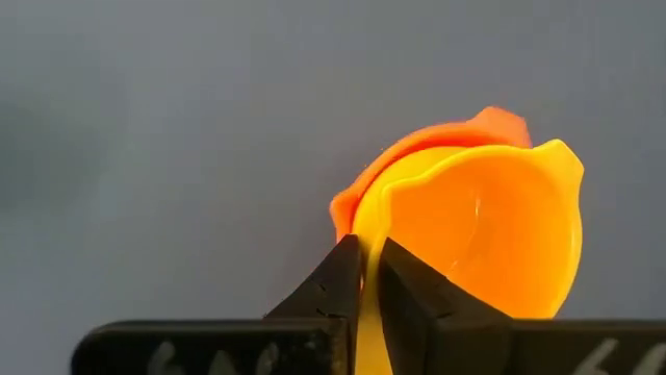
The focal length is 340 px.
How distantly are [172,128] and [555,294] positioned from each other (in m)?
0.169

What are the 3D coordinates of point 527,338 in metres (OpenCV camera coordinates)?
(0.020, 0.016, 0.035)

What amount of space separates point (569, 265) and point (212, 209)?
145mm

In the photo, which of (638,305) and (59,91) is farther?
(638,305)

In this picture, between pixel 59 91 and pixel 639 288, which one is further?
pixel 639 288

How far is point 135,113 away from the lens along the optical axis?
150 millimetres

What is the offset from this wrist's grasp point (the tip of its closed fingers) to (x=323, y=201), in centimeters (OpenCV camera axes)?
(-1.6, -1.4, 5.0)

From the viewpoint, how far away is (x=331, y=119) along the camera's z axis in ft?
0.521

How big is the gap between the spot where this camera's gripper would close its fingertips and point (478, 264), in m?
0.053

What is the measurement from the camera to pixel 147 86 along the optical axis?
0.492ft

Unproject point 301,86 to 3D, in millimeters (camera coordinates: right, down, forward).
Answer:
(-16, -48, 157)

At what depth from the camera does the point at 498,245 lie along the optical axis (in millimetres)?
130

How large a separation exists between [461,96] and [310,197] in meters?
0.089

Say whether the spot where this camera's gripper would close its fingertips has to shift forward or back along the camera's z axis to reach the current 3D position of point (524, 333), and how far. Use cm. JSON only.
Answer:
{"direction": "back", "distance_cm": 7.4}

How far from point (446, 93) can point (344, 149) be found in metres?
0.057

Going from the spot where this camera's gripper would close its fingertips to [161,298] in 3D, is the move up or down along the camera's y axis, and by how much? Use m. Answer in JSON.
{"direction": "down", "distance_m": 0.030}

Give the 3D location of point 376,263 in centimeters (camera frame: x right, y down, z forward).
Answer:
(1.1, 1.9, 9.1)

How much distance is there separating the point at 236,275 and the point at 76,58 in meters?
0.119

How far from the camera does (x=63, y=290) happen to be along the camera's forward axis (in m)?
0.150

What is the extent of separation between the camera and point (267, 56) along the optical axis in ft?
0.508

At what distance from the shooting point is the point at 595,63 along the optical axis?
17.2cm

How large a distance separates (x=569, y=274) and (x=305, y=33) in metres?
0.146

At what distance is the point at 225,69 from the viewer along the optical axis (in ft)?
0.502

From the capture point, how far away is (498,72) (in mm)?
166
